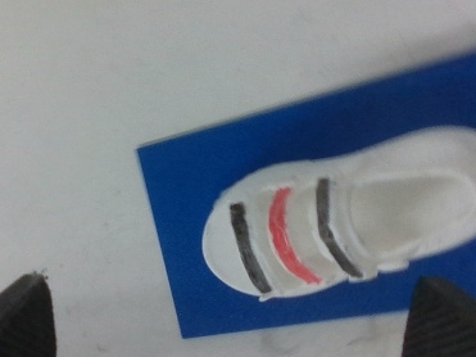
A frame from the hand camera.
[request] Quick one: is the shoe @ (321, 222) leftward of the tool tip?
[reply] No
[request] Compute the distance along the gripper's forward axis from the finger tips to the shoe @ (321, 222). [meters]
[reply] I'd say 0.101 meters.
